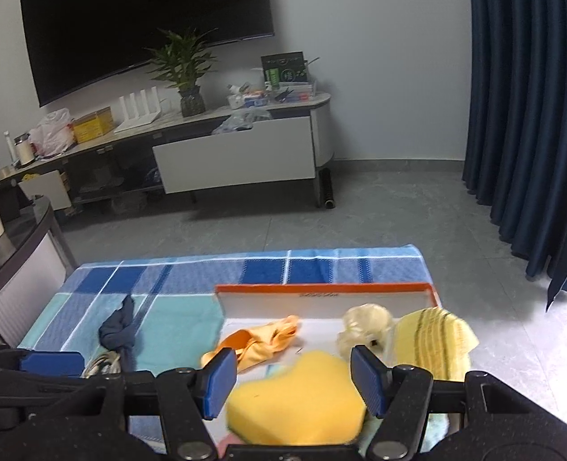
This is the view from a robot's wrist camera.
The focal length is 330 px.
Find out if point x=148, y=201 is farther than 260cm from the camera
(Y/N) N.
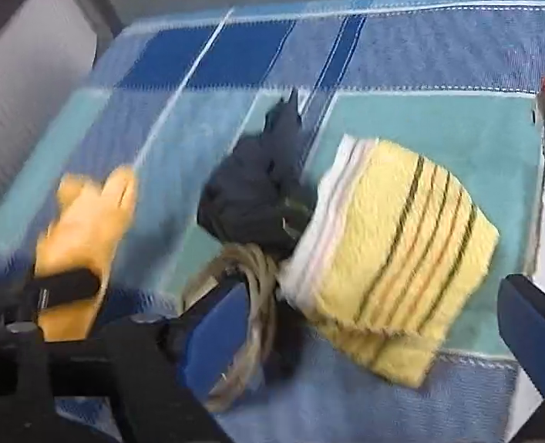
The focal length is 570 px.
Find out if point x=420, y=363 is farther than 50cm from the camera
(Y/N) N.
